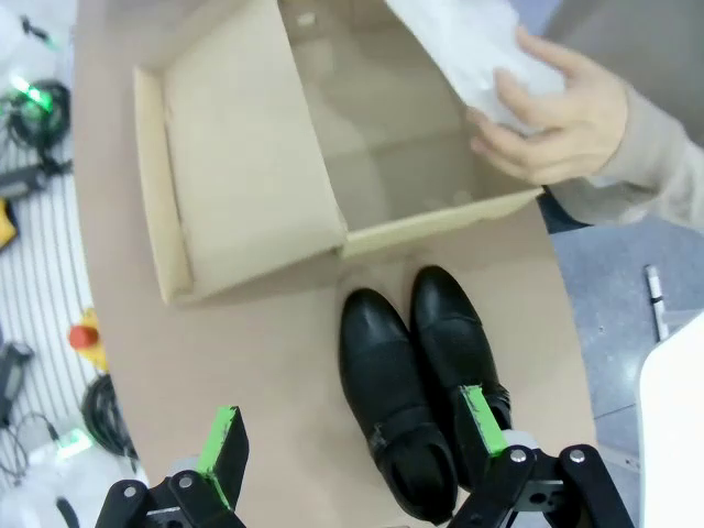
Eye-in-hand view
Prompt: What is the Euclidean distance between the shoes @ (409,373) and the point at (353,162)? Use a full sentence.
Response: A string stretched from the shoes @ (409,373) to the point at (353,162) would measure 262 mm.

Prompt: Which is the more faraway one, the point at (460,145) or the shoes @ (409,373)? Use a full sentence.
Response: Given the point at (460,145) and the shoes @ (409,373), the farther one from the lens is the point at (460,145).

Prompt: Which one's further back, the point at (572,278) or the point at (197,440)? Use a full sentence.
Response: Given the point at (572,278) and the point at (197,440), the farther one from the lens is the point at (572,278).

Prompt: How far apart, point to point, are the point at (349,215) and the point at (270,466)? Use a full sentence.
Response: As the crow flies, the point at (349,215) to the point at (270,466) is 320 mm.

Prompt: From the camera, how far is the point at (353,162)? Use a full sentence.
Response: The photo places the point at (353,162) at a depth of 484 mm.

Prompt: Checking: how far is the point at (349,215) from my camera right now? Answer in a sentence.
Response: The camera's distance to the point at (349,215) comes out to 476 mm.

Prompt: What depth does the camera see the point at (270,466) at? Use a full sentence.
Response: The camera sees the point at (270,466) at a depth of 435 mm.

